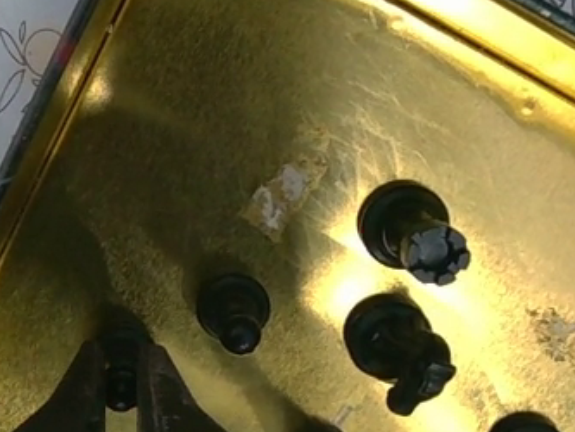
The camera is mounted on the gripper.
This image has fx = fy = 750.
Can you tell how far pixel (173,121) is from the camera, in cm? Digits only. 15.5
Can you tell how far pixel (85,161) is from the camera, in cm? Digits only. 15.4
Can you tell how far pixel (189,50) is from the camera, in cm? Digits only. 15.3
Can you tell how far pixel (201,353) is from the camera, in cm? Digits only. 16.6
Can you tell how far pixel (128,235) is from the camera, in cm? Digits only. 15.9
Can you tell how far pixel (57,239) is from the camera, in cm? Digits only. 15.6
